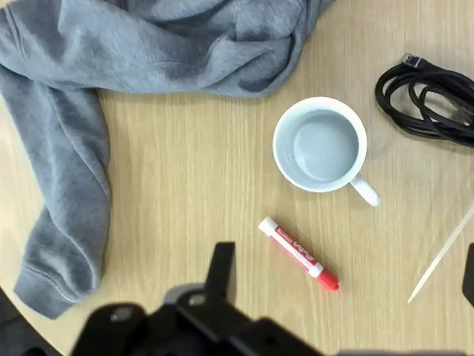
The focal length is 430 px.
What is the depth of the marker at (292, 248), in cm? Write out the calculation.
True span ≈ 12.0 cm
Edge pixels: (262, 221), (337, 289)
Span in pixels = √((337 − 262)² + (289 − 221)²) = 101 px
Depth = focal length × true span ÷ span in pixels = 430 × 12.0 ÷ 101 = 51.1 cm
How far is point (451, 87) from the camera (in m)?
0.443
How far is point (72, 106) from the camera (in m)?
0.544
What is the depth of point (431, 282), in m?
0.497
